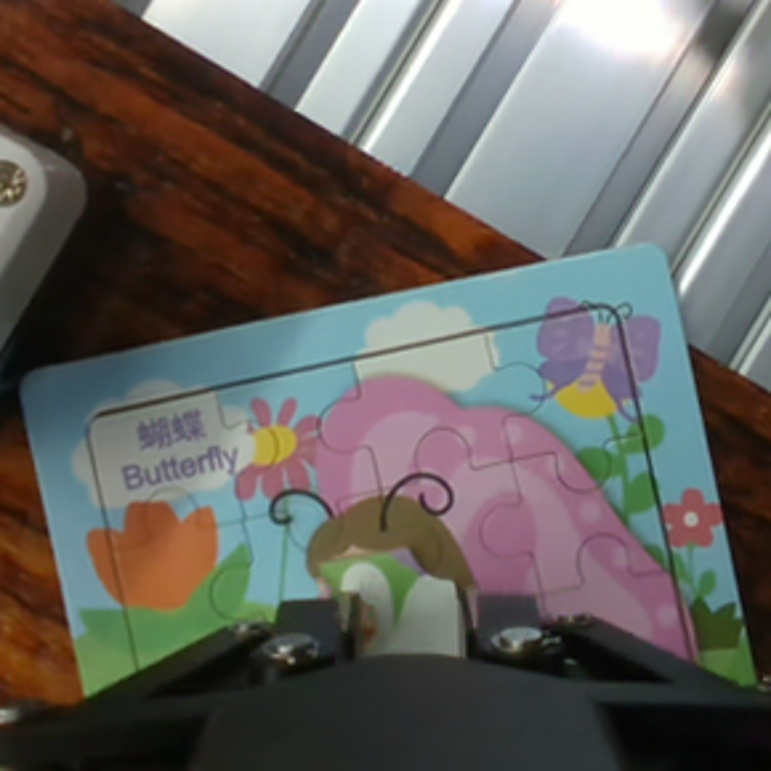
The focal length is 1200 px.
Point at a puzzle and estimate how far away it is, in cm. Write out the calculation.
Pixel: (474, 474)
Edge pixels: (65, 590), (706, 459)
Span in pixels = √((706 − 65)² + (590 − 459)²) = 654 px
Real span ≈ 14.7 cm
Depth = focal length × real span / span in pixels = 1200 × 14.7 / 654 = 27.0 cm
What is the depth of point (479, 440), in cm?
27.0
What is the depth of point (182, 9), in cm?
27.2
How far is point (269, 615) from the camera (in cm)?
26.8
